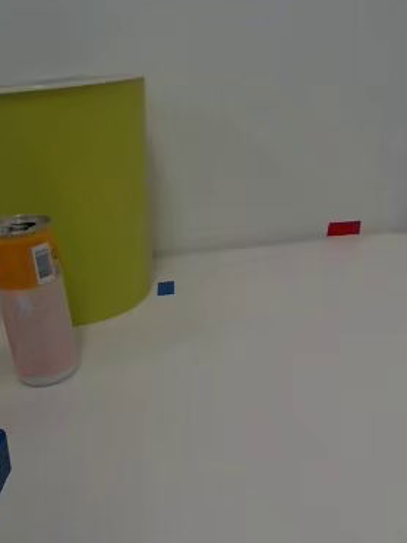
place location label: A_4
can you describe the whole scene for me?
a white surface runs back to a pale wall, with a large yellow-green rounded object and a slim drink can on the left. there's a small blue patch near the base of the yellow-green object and a red one further right by the wall. part of something dark blue pokes in at the left edge, and most of the right side is empty.
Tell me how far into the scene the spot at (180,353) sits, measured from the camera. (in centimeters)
approximately 50.9cm
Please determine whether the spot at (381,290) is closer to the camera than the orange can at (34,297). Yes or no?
no
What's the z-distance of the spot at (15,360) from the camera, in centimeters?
approximately 47.5cm
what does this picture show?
a drink can stands beside a big yellow-green curved object on a white surface, with small blue and red markers nearby.
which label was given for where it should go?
A_4
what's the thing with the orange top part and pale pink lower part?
it's a slim drink can.
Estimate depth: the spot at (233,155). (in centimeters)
approximately 70.8cm
